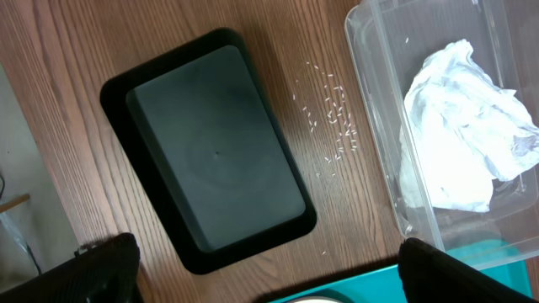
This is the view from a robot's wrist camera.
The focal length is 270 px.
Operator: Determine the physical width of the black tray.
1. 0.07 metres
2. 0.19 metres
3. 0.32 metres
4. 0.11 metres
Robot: 2
